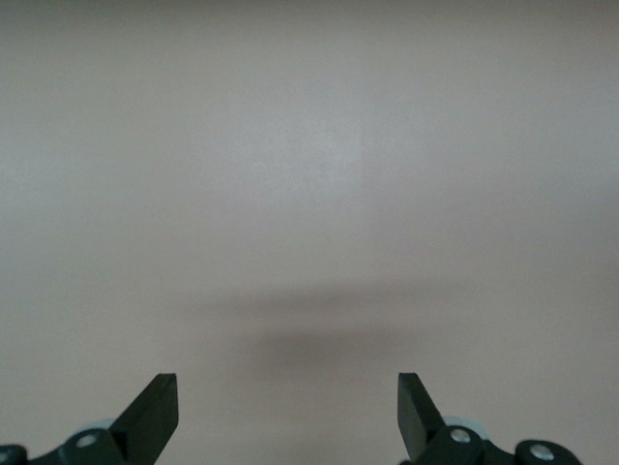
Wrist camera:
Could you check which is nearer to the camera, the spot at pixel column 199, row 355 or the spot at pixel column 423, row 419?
spot at pixel column 423, row 419

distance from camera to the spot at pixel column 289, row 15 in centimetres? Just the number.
53.5

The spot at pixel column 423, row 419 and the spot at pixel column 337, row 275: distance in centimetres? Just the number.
44.7

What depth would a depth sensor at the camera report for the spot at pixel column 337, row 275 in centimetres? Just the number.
56.1

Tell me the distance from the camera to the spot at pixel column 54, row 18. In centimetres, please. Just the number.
54.4

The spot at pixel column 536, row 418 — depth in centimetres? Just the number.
56.9

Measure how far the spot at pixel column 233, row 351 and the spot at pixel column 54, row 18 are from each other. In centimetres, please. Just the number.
55.6

